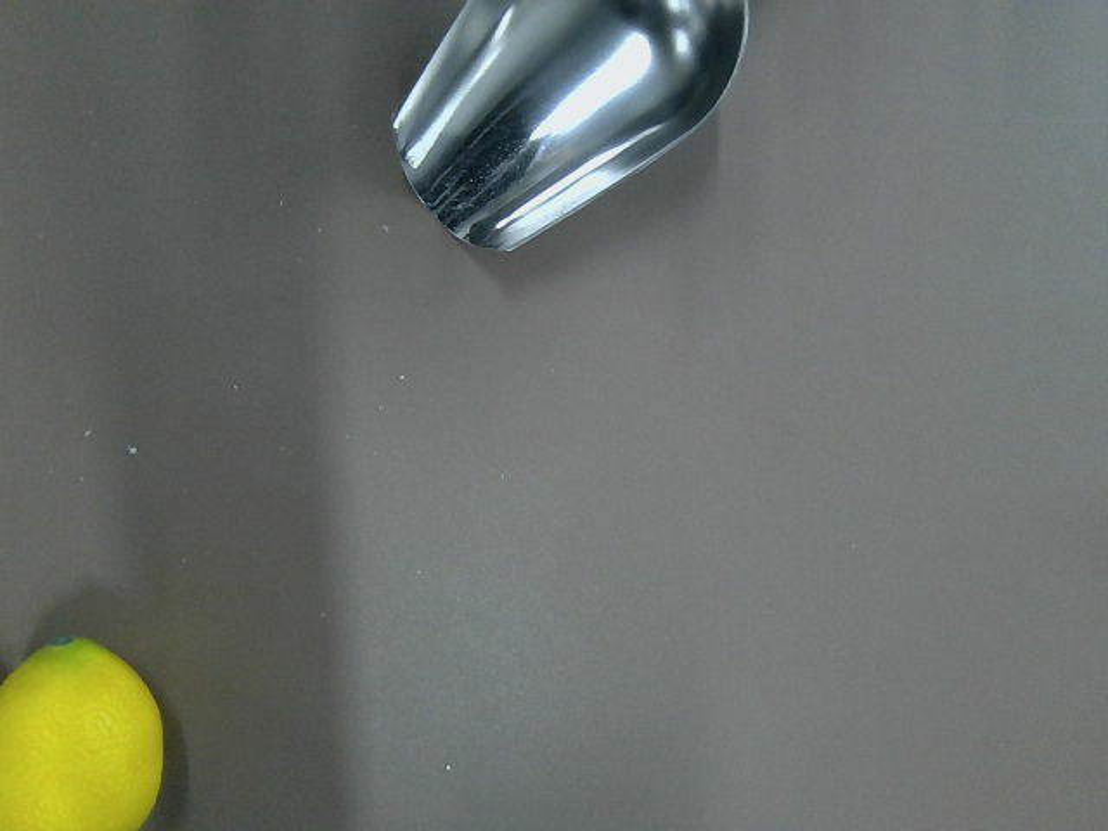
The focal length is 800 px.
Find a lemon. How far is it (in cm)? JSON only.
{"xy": [78, 710], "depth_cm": 30.7}
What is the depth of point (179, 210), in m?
0.34
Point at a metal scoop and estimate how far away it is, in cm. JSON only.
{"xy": [544, 99], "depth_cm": 32.0}
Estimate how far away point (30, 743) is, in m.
0.30
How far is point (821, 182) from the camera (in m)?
0.36
